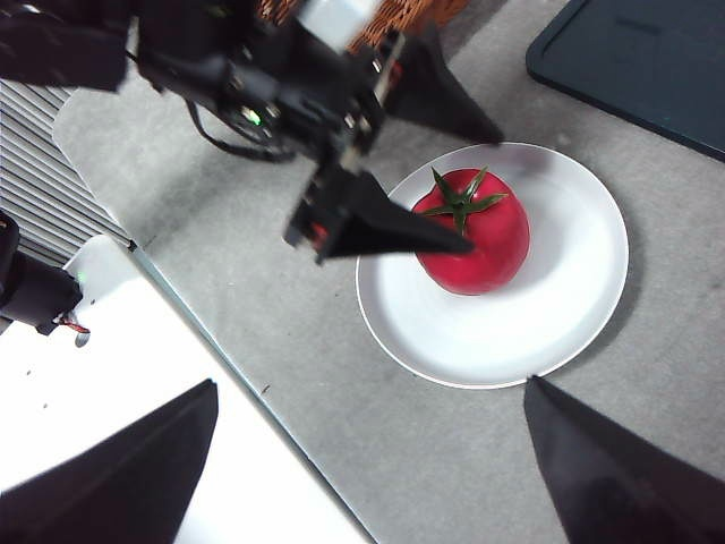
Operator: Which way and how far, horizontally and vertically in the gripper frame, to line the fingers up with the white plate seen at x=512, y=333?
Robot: To center the white plate seen at x=512, y=333 on the tool axis, the gripper moves 0.093 meters right and 0.090 meters down.
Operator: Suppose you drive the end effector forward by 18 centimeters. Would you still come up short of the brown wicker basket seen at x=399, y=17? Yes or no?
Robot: yes
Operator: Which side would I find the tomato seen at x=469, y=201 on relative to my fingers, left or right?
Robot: For the tomato seen at x=469, y=201, it's right.
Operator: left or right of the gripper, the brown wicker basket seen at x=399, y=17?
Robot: Right, that's it.
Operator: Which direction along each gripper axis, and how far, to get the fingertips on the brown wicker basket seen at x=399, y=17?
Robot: In the end effector's own frame, reaching the brown wicker basket seen at x=399, y=17 takes a move of 0.022 meters right, 0.113 meters up and 0.356 meters forward.
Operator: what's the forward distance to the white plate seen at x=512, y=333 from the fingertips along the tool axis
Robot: 0.197 meters in the pointing direction.
